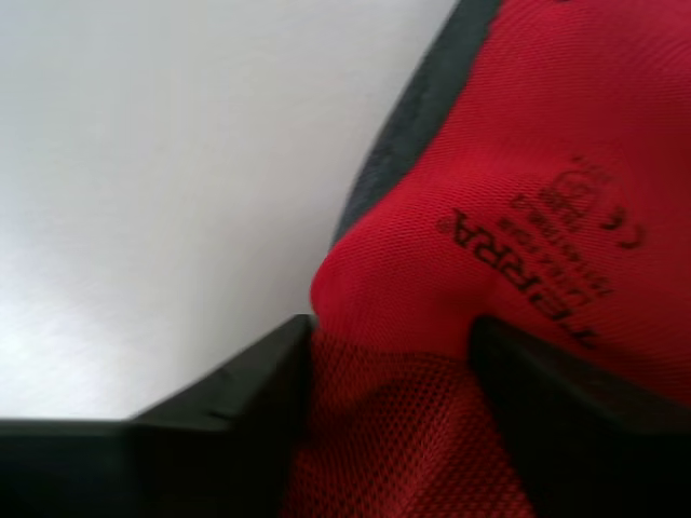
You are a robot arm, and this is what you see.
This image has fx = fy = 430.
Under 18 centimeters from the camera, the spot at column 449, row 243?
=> Yes
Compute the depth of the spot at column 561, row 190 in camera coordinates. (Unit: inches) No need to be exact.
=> 4 inches
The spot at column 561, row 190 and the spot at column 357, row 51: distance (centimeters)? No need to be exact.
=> 7 centimeters
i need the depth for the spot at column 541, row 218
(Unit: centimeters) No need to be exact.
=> 10 centimeters
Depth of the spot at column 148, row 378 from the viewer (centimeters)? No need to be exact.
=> 11 centimeters
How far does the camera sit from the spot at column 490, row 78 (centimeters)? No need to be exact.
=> 11 centimeters
